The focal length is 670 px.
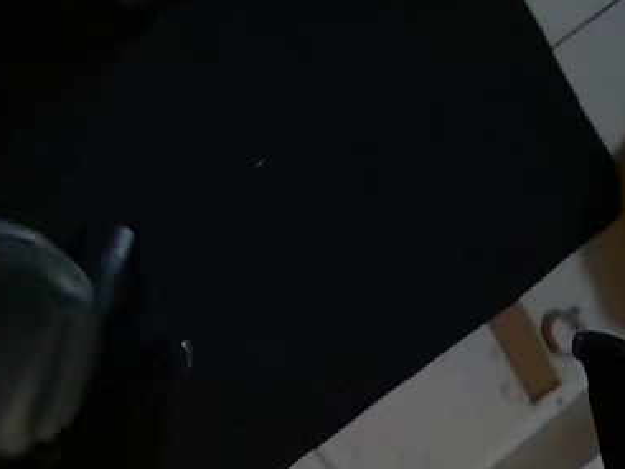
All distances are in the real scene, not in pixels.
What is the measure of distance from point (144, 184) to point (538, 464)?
474 millimetres

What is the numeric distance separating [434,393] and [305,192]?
247mm

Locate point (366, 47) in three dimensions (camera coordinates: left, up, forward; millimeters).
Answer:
(-53, 181, 638)

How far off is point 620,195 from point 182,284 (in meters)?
0.475

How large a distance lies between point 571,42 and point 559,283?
25.5 centimetres

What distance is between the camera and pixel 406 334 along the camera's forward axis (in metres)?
0.662

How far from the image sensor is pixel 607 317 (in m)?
0.719

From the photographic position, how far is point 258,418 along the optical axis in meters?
0.634

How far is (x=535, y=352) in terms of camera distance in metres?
0.701

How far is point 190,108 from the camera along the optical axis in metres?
0.599

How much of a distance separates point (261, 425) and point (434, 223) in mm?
260

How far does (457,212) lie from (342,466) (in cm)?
27.9

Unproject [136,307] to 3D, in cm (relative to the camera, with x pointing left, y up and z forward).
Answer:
(15.9, -6.6, 60.2)

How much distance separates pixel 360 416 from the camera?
2.166ft

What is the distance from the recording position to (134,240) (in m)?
0.597

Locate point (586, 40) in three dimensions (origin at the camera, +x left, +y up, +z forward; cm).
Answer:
(-29.0, 20.5, 69.3)

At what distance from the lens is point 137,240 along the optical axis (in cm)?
59.7

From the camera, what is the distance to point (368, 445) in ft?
2.168
